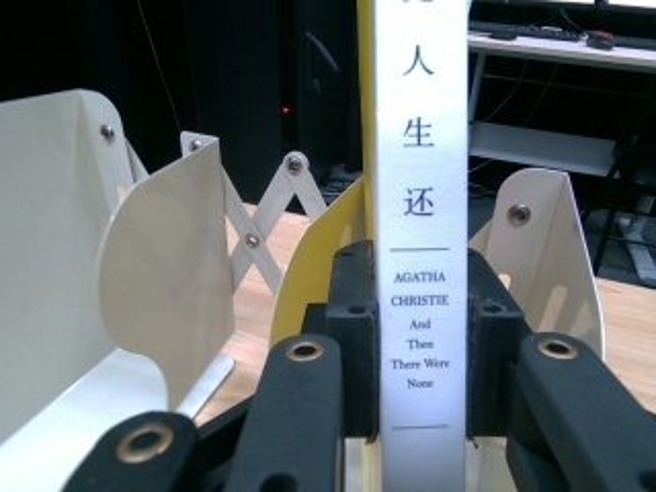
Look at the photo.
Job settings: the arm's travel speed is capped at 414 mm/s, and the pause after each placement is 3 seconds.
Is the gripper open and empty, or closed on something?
Closed on a book
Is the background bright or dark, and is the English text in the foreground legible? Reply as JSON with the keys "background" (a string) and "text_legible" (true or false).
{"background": "dark", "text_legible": true}
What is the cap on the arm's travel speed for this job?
The arm's travel speed is capped at 414 mm/s.
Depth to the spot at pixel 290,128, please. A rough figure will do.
Maybe 1.63 m.
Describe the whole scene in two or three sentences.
A black gripper holds an upright book with a white spine printed in Chinese characters and English text. Around it are cream and yellow upright panels, some joined by a folding criss-cross linkage, over a light wooden surface. The background is dark, with a white desk holding a keyboard at the upper right.
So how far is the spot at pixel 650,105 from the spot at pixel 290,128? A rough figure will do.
About 1.15 m, straight-line.
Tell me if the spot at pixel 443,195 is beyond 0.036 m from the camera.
yes
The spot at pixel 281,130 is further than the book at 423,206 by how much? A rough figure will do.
It's 1.50 m deeper.
